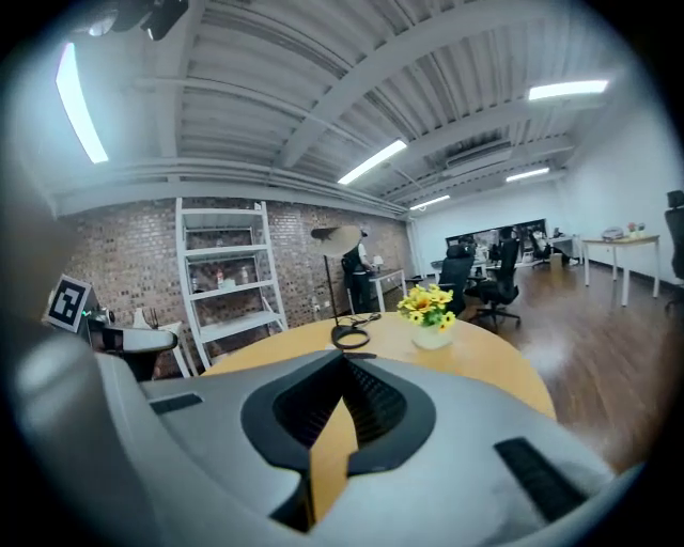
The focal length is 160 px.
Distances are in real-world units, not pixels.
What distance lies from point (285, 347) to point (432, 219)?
5508 millimetres

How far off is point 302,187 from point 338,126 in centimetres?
114.6

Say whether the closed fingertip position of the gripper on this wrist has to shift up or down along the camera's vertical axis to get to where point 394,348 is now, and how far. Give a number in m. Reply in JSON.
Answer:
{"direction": "down", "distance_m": 0.195}

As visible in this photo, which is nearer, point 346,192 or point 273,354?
point 273,354

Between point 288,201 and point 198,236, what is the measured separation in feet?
5.052

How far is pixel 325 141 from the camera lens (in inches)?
80.18

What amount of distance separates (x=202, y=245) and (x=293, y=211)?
1566mm

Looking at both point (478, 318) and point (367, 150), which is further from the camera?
point (367, 150)

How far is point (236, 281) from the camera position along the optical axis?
194.5 cm

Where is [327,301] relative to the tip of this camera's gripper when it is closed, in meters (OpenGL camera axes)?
(-0.298, -0.550, -2.836)

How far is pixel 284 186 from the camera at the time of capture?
2584mm

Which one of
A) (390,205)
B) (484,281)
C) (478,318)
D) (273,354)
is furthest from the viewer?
(390,205)

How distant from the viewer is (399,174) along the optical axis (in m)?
3.299

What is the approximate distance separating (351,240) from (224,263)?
2.100m

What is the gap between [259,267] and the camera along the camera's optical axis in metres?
2.166

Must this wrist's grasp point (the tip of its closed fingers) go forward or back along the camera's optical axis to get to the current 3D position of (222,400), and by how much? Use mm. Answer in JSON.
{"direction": "back", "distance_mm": 58}

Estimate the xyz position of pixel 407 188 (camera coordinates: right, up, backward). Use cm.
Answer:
(167.0, 212.3, -378.7)

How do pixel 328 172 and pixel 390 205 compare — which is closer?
pixel 328 172

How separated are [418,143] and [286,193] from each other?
2398mm

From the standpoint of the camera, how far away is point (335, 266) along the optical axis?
3.180m

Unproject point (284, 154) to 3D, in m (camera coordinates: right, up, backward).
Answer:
(-0.858, 1.674, -1.962)

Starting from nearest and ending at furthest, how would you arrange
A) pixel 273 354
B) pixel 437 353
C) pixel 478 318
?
pixel 437 353 < pixel 273 354 < pixel 478 318

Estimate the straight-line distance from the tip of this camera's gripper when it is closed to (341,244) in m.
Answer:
0.434

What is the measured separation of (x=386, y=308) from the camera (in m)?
3.119

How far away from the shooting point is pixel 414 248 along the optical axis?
533.9 cm

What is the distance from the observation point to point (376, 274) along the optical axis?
10.085ft

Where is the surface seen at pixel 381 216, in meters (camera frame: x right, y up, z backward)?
(1.114, 1.601, -4.630)
